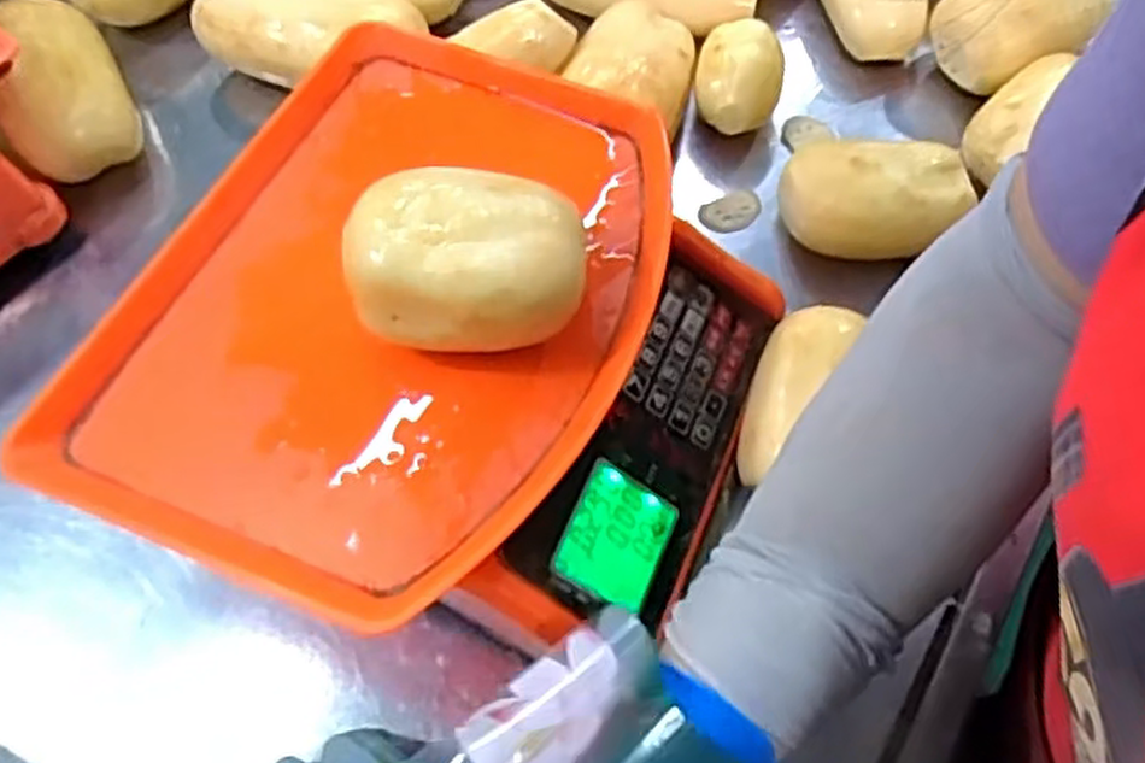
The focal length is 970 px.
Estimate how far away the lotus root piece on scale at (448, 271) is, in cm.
42.8
